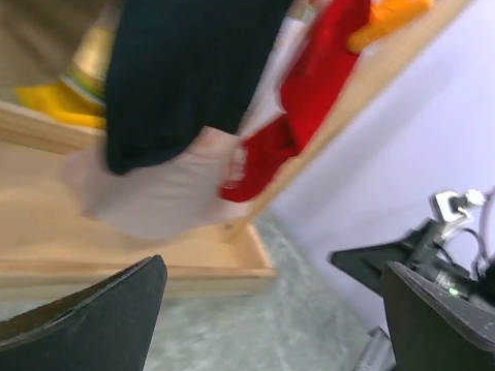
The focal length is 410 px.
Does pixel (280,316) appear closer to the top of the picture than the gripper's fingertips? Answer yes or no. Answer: no
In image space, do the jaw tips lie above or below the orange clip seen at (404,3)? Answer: below
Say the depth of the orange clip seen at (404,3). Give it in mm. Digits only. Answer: 255
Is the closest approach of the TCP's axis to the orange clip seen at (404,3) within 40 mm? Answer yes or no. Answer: no
